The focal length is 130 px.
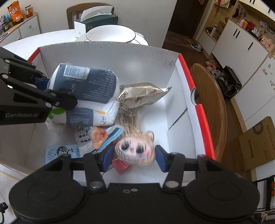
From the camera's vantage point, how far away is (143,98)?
0.20 meters

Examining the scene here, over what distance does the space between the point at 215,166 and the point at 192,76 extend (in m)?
0.40

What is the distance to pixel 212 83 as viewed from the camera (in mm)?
312

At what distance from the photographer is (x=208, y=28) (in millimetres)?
1841

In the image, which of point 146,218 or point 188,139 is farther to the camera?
point 188,139

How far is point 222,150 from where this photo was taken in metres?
0.21

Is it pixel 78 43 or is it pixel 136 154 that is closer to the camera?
pixel 136 154

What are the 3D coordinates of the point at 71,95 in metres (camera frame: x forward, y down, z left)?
(0.149, -0.029, 0.082)

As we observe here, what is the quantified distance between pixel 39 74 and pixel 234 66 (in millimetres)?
2120

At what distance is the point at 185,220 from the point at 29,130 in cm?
26.6

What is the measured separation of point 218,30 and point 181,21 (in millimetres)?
847

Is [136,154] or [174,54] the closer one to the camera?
[136,154]

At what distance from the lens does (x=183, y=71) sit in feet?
0.62

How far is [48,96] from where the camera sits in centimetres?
10.6

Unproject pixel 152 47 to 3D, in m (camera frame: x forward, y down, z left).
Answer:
(0.197, -0.122, -0.029)

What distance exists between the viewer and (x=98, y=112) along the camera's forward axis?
0.617 feet

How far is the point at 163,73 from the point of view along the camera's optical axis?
24.6 cm

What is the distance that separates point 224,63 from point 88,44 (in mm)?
2195

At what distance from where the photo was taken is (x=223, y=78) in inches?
63.04

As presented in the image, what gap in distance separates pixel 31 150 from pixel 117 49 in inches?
9.64

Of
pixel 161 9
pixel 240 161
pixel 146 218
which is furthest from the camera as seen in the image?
pixel 240 161

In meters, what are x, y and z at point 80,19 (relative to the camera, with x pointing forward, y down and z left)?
(0.309, -0.329, 0.183)

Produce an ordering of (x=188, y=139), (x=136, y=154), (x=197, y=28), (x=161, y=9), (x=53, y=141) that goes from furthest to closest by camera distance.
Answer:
(x=197, y=28) > (x=161, y=9) > (x=53, y=141) > (x=188, y=139) > (x=136, y=154)
